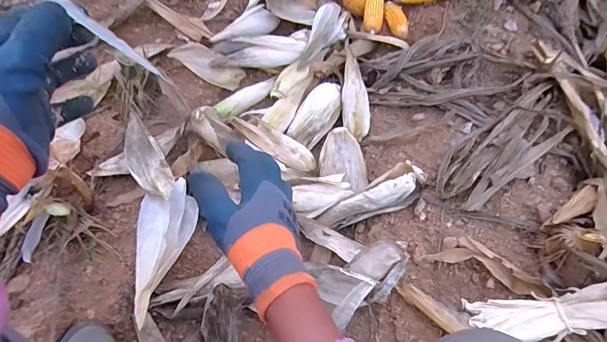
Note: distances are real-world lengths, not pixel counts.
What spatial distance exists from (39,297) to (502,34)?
107.5cm

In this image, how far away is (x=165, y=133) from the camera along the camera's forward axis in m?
0.777

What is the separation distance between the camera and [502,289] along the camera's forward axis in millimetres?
696

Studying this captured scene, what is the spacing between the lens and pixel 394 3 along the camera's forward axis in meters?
1.044

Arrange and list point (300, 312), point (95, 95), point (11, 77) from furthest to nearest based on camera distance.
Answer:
point (95, 95) → point (300, 312) → point (11, 77)

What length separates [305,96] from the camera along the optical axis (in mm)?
913

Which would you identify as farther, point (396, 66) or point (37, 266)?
point (396, 66)

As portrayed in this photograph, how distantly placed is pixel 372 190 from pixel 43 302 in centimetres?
58.4

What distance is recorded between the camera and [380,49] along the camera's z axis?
1021 mm

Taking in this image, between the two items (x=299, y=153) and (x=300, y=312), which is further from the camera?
(x=299, y=153)

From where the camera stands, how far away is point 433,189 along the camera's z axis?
30.88 inches

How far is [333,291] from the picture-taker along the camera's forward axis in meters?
0.718

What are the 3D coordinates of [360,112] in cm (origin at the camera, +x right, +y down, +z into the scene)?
(12.4, -12.7, 87.8)

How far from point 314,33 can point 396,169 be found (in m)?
0.382

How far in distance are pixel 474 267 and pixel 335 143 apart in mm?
359

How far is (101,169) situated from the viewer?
2.380 ft

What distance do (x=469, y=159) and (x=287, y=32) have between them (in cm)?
54.1

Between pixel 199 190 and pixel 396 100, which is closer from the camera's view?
pixel 199 190

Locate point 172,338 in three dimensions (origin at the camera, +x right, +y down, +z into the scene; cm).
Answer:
(-22.2, 28.4, 68.8)

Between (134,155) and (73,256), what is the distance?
19.5 centimetres

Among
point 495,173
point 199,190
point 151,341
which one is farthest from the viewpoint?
point 495,173

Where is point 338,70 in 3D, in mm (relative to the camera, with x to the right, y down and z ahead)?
(81, -230, 934)

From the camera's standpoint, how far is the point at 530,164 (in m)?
0.755
